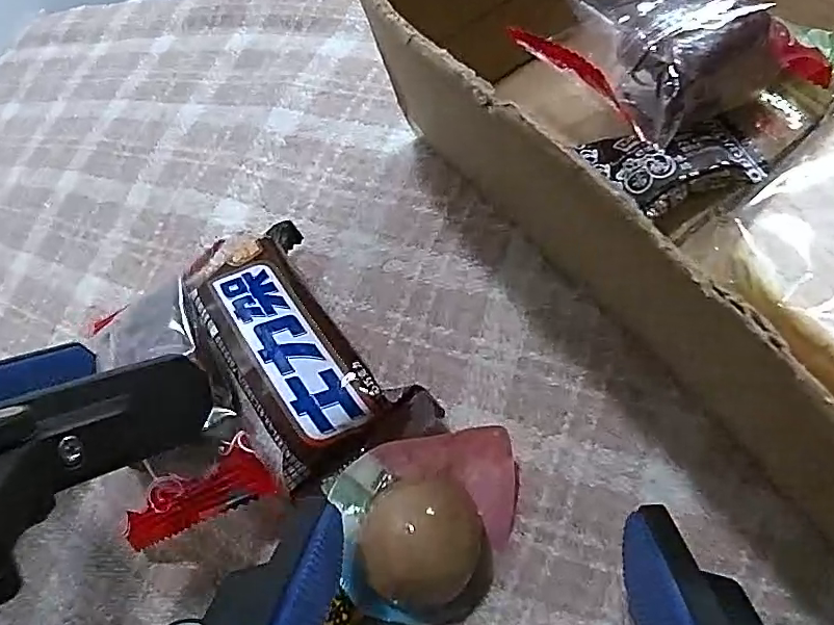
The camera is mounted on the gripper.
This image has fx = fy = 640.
**How far away from the viewer does the brown egg-shaped sweet seen at x=422, y=532 sit in cm? Round it.**
13cm.

**The brown egg-shaped sweet seen at x=422, y=532 less wide than 4cm? True or false?**
True.

